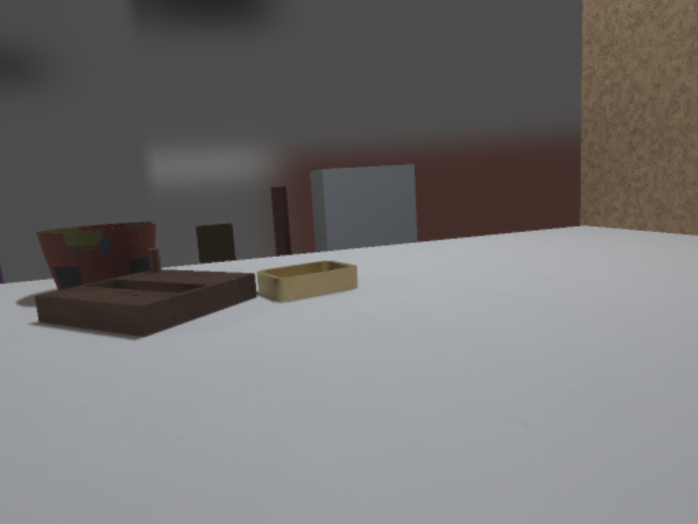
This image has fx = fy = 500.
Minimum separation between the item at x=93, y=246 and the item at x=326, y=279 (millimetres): 147
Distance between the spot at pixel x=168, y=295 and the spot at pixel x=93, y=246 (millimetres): 171
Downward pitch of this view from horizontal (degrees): 9
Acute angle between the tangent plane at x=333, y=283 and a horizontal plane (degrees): 90
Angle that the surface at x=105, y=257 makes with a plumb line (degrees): 11
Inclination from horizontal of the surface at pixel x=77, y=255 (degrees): 80
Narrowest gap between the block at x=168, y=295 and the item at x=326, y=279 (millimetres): 8
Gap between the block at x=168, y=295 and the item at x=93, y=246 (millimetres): 15
